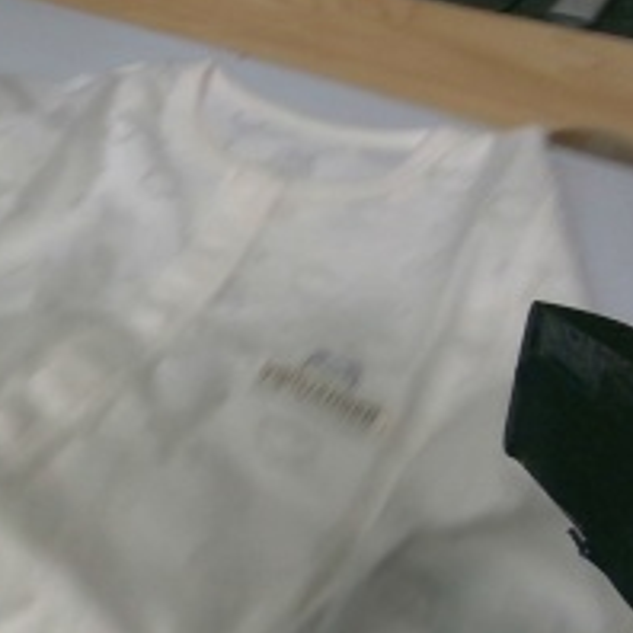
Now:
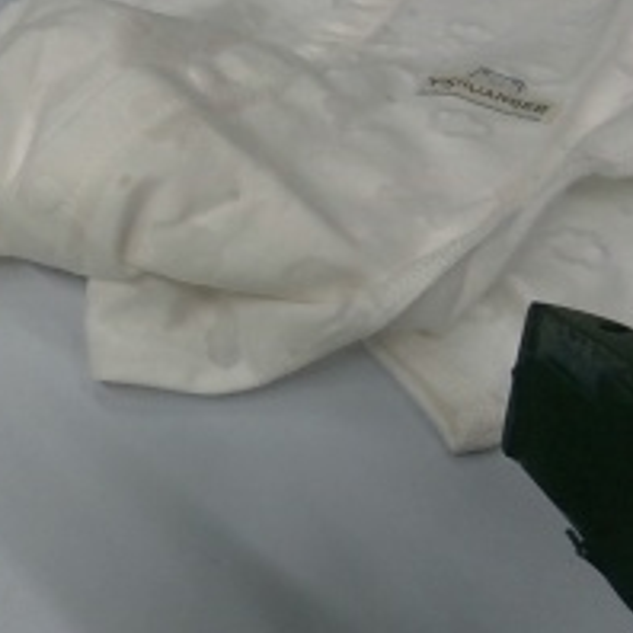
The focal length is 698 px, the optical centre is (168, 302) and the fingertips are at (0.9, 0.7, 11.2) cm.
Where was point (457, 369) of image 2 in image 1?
out of view
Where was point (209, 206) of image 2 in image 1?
[2, 618]
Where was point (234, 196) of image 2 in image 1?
[27, 608]
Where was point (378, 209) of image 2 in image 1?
[186, 589]
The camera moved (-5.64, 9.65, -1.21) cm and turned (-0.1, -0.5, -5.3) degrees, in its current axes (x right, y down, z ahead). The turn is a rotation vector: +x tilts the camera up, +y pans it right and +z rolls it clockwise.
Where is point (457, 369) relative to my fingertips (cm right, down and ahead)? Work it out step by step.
In image 1: out of view, so can't triangulate
Depth by eye ≈ 17.6 cm
Right of the camera = (x - centre x) × depth / focal length = (457 - 168) × 17.6 / 698 = 7.3 cm
Down from the camera = (y - centre y) × depth / focal length = (369 - 302) × 17.6 / 698 = 1.7 cm
Offset = (right, down, depth) - fingertips = (7.3, 1.7, 17.6) - (0.9, 0.7, 11.2) = (6.4, 1.0, 6.4) cm
Between the fingers? no
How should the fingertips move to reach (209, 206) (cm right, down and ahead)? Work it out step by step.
In image 1: (2, 618)
Lens distortion: small
Corrected for the turn = (2, 618) rotated by (0.1, 0.5, 5.3) degrees = (-20, 599)
Parallax in y = 599 - 206 = 393 px
Pixels from centre = 599 - 302 = 297 px
Depth = (focal length × move down - pixels from centre × move ahead) / parallax = (698 × 9.65 - 297 × (-1.21)) / 393 = (6735.7 - (-359.37)) / 393 = 7095.07 / 393 = 18.1 cm
Right of the camera = (x - centre x) × depth / focal length = (209 - 168) × 18.1 / 698 = 1.1 cm
Down from the camera = (y - centre y) × depth / focal length = (206 - 302) × 18.1 / 698 = -2.5 cm
Offset = (right, down, depth) - fingertips = (1.1, -2.5, 18.1) - (0.9, 0.7, 11.2) = (0.2, -3.2, 6.9) cm
Between the fingers? no
